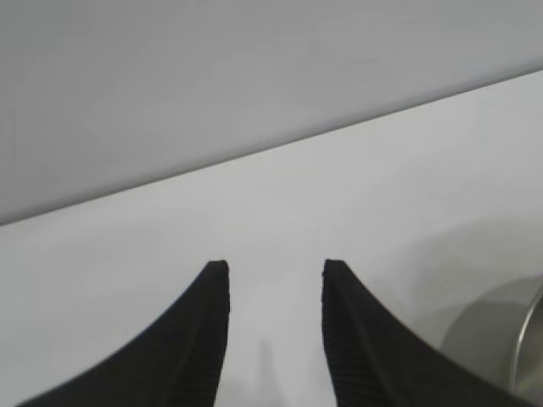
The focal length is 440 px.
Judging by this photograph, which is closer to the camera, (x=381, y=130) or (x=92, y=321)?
(x=92, y=321)

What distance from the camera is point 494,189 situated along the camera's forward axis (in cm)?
36.0

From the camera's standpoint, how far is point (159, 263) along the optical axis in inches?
12.94

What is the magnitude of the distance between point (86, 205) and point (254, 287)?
15.1cm

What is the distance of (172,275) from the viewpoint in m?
0.324

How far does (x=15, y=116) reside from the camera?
0.937 feet

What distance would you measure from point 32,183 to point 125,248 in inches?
3.44

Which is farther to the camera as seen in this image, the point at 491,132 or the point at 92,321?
the point at 491,132

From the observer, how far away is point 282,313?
1.016 feet

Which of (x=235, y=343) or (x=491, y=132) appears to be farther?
(x=491, y=132)

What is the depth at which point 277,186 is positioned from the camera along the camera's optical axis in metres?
0.363

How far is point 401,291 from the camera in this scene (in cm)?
31.6

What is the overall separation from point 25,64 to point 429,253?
0.980ft

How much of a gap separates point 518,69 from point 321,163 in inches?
9.55

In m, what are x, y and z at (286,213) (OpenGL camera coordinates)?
(0.007, -0.017, -0.350)

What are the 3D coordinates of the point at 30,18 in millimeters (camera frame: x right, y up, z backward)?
(-136, 96, -244)

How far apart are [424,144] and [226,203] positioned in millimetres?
180

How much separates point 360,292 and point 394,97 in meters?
0.345

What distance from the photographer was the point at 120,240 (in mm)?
337

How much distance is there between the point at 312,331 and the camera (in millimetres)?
304

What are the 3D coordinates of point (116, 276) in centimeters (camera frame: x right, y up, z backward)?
(-11.7, -6.2, -32.3)
